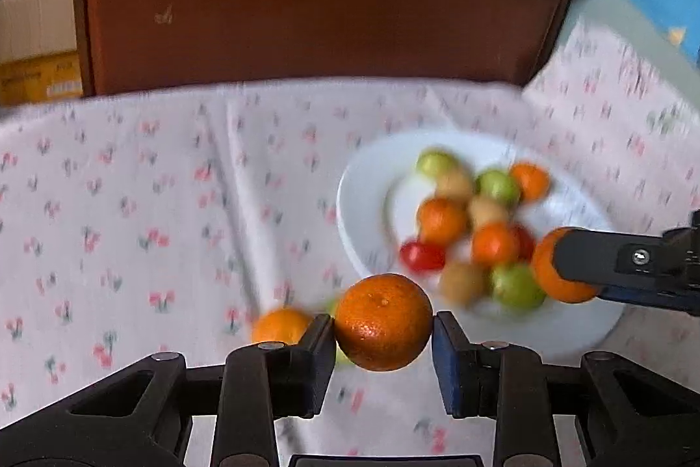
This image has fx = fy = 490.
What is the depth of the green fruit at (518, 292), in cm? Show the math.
True span ≈ 2.6 cm
Edge pixels: (514, 264), (521, 310)
Span in pixels = √((521 - 514)² + (310 - 264)²) = 47 px
Depth = focal length × true span / span in pixels = 490 × 2.6 / 47 = 27.1 cm
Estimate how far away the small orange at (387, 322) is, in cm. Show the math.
True span ≈ 2.9 cm
Edge pixels: (335, 322), (431, 322)
Span in pixels = 431 - 335 = 96 px
Depth = focal length × true span / span in pixels = 490 × 2.9 / 96 = 14.8 cm
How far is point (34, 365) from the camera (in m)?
0.184
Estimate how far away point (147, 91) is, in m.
0.359
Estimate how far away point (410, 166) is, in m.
0.350
